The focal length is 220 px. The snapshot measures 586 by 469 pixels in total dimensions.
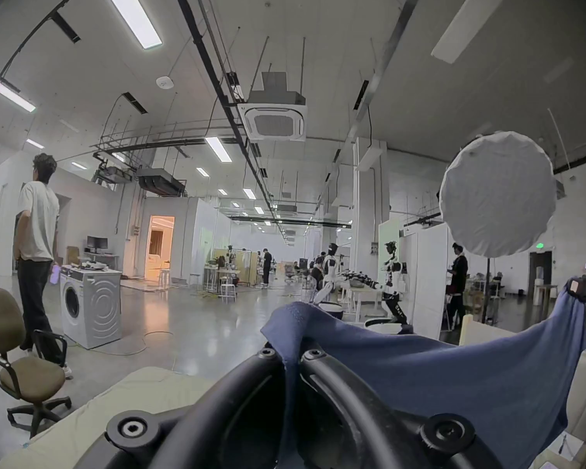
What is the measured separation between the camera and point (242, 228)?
7.746 meters

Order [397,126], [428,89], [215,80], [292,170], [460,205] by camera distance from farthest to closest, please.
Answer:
[292,170], [397,126], [428,89], [215,80], [460,205]

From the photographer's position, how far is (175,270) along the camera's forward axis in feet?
21.370

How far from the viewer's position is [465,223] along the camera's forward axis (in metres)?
1.104

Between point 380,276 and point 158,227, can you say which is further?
point 158,227

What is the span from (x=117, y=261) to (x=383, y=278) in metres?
7.620

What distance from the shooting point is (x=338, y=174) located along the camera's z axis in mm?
7604

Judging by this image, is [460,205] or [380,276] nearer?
[460,205]

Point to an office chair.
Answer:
[27,372]

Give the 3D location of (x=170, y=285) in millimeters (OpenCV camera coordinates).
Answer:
(-3811, 1546, 6058)

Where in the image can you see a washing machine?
(90, 304)

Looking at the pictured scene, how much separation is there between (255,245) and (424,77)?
7068 millimetres

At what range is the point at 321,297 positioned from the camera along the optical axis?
4.154 m

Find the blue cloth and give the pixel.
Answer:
(441, 383)

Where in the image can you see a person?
(36, 259)

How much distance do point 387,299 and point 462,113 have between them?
5.319 metres

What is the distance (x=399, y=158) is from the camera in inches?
270.24

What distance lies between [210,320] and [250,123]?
11.407 feet

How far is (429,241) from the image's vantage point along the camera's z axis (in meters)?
3.003

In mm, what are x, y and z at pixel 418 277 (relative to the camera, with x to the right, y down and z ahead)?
(2105, 696, 3278)

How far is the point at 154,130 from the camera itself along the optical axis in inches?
234.97
